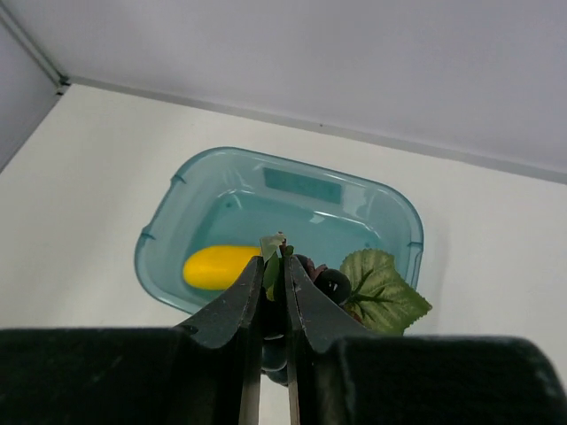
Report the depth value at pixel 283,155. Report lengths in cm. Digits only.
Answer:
62.7
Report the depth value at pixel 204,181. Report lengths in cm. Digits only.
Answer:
54.7
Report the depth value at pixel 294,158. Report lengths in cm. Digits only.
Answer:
62.3
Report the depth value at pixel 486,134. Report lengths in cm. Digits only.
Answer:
54.7
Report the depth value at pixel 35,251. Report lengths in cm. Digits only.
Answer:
57.6
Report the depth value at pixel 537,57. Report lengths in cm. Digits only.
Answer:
42.1
